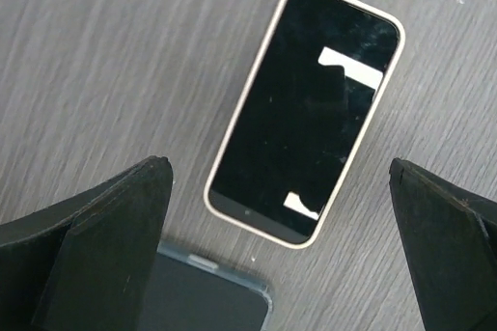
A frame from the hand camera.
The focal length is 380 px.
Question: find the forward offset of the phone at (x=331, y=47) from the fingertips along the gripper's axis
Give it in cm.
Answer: 9.1 centimetres

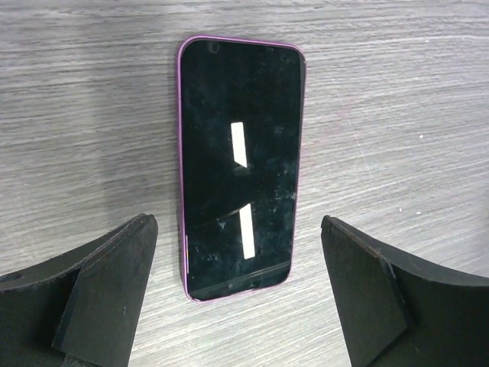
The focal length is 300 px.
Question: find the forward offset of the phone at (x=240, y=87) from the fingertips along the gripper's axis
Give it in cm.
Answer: 5.6 centimetres

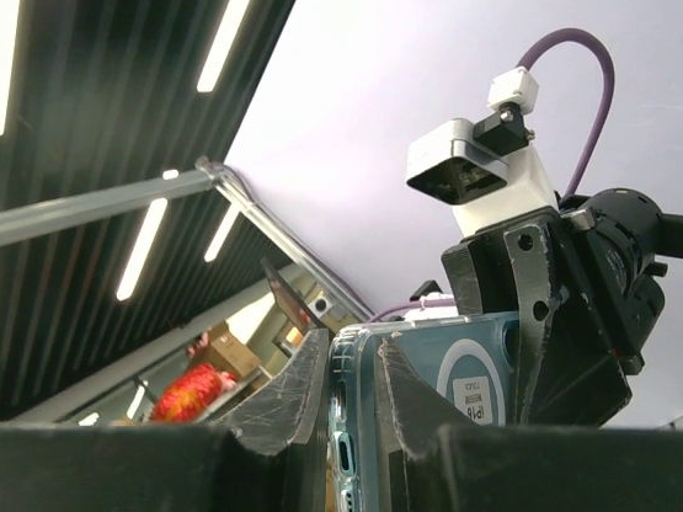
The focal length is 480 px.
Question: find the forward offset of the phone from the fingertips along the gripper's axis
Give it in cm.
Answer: 2.5 centimetres

